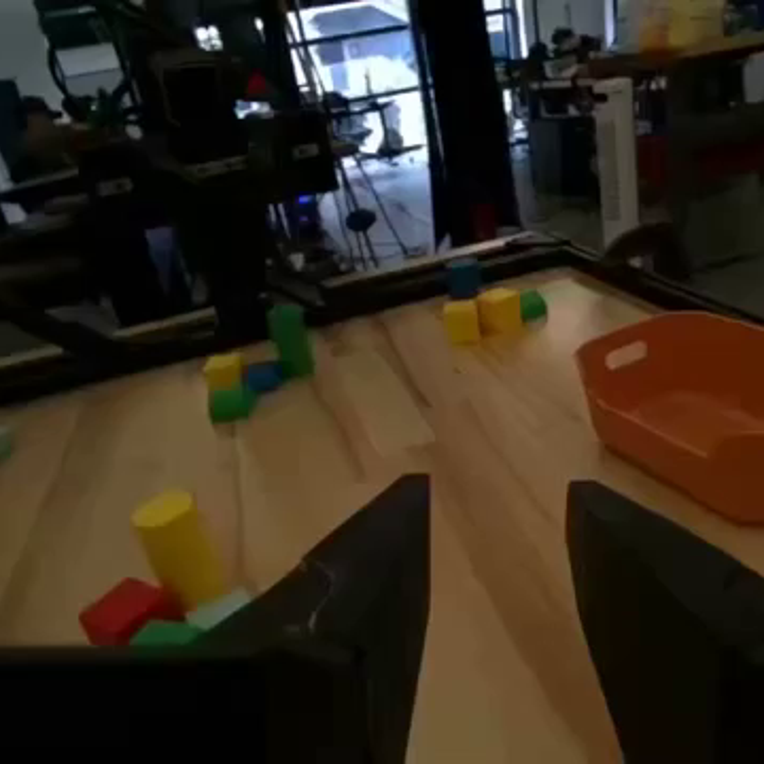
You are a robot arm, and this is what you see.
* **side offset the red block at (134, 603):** Left 15.4 centimetres
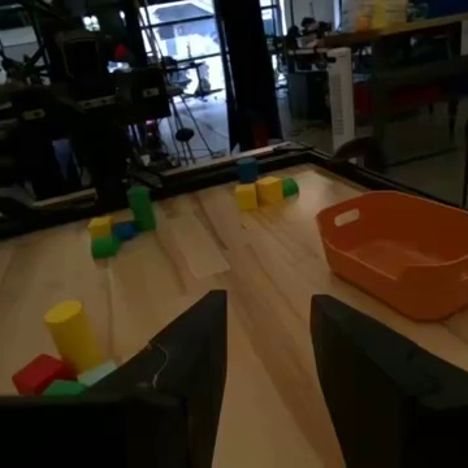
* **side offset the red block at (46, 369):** Left 15.4 centimetres
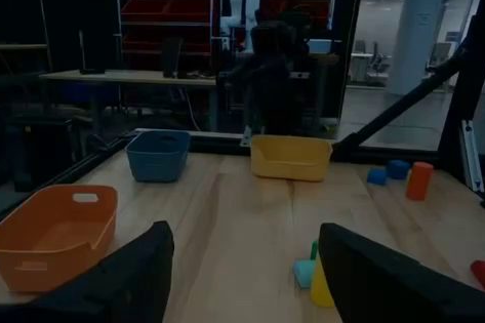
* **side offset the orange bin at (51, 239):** Left 22.5 centimetres
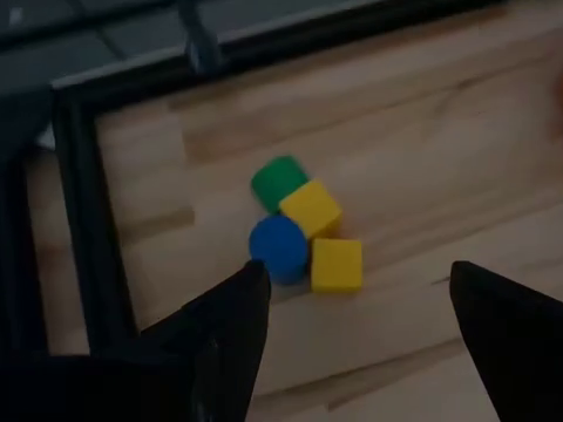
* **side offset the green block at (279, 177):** Left 4.3 centimetres
